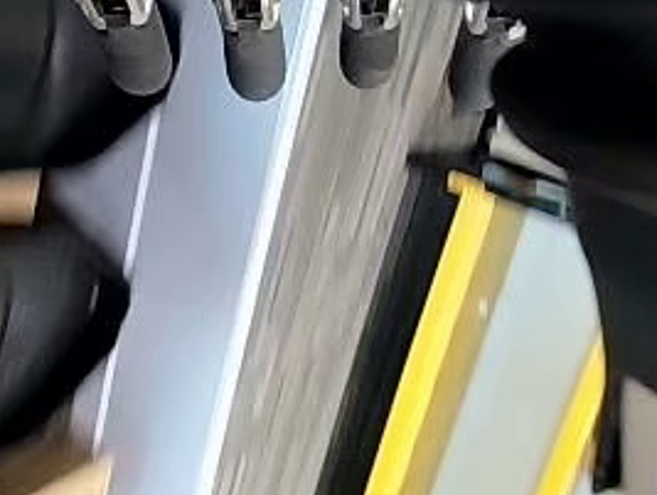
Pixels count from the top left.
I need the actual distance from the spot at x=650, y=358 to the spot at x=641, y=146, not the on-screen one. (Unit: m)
0.019

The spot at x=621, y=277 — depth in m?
0.064

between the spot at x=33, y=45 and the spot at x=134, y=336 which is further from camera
spot at x=134, y=336

